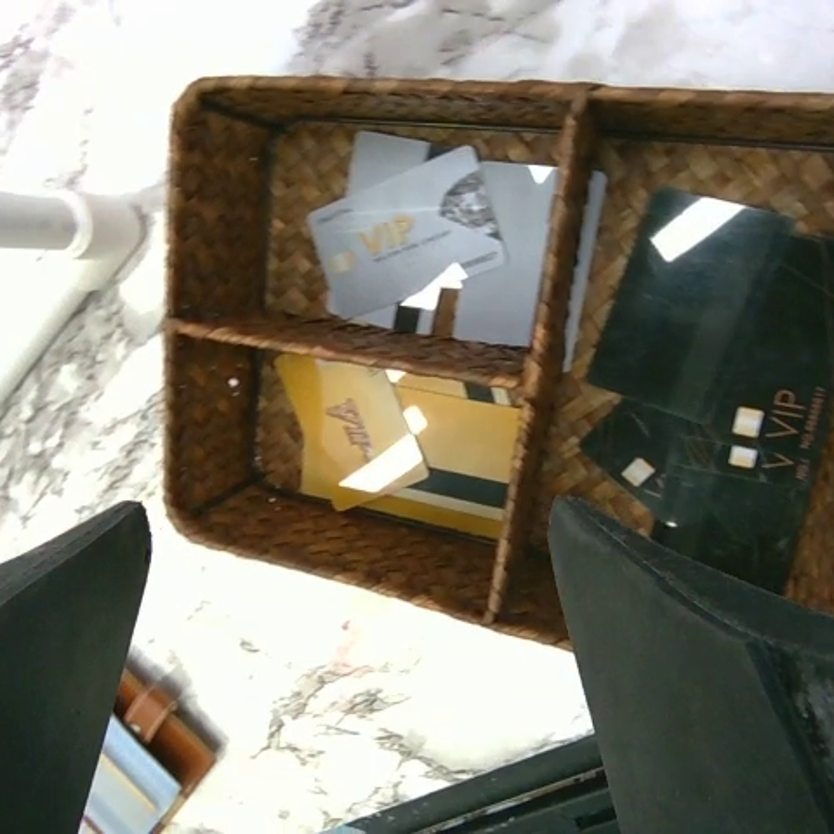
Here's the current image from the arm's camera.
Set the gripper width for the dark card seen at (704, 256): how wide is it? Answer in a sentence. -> The breadth of the dark card seen at (704, 256) is about 2.0 in.
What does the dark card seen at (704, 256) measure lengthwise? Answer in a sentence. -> Tip to tip, the dark card seen at (704, 256) measures about 3.3 in.
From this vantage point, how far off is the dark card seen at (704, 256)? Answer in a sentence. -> From the lens, the dark card seen at (704, 256) is about 10.7 in away.
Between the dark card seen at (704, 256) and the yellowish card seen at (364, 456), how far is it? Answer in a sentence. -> The vector from the yellowish card seen at (364, 456) to the dark card seen at (704, 256) has a length of 6.9 in.
